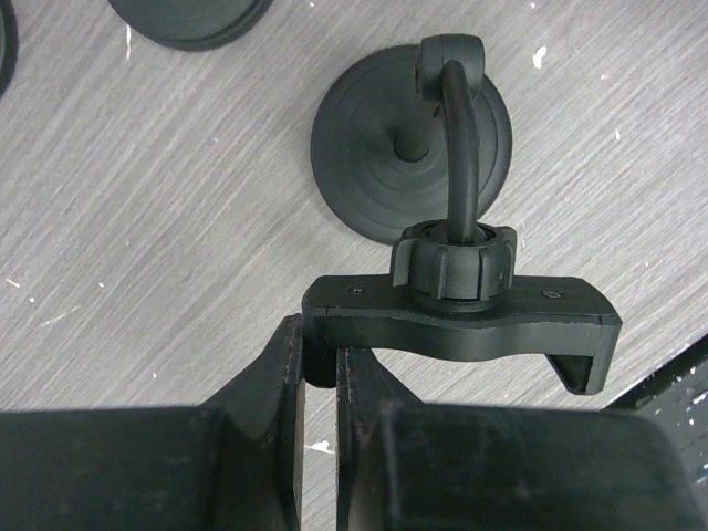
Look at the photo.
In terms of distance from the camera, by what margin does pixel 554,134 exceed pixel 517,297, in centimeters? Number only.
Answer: 15.7
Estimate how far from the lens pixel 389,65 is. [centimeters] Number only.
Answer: 26.4
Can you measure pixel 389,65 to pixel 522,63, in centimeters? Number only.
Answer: 7.6
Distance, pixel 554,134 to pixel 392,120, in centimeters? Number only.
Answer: 9.5
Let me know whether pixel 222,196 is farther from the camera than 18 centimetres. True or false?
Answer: true
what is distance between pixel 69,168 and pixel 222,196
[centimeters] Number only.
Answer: 10.6
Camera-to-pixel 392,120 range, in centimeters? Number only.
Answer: 26.9
